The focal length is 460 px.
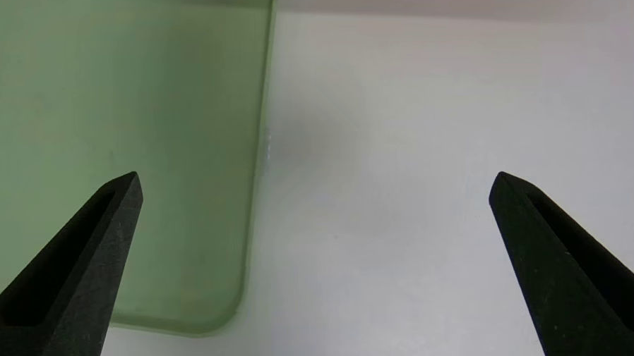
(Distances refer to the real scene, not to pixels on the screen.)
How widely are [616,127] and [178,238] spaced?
29.8 cm

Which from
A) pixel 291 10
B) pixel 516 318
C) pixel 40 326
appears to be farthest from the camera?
pixel 291 10

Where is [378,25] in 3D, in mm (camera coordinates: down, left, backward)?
(-104, -41, -325)

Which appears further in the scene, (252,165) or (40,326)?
(252,165)

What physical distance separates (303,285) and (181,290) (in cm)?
8.4

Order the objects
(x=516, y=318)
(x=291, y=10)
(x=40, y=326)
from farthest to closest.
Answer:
(x=291, y=10) → (x=516, y=318) → (x=40, y=326)

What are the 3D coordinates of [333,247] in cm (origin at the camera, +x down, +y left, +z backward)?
(4.7, -1.0, -30.8)

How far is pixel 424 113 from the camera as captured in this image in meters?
0.318

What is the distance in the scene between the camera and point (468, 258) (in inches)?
12.08

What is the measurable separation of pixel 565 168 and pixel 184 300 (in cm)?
26.7

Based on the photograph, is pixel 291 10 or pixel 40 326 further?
pixel 291 10

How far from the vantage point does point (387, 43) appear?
0.323m

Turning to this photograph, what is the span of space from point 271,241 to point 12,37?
0.798ft

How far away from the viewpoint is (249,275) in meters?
0.305

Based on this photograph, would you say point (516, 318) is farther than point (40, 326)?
Yes

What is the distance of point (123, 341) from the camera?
302mm

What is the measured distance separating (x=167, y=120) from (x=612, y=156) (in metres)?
0.296

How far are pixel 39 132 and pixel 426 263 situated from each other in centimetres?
28.6

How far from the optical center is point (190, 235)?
0.307m

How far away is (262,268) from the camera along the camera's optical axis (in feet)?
1.005

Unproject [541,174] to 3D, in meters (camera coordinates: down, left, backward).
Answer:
(-0.002, -0.145, -0.313)

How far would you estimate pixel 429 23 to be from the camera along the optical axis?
0.325 meters

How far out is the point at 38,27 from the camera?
1.062ft
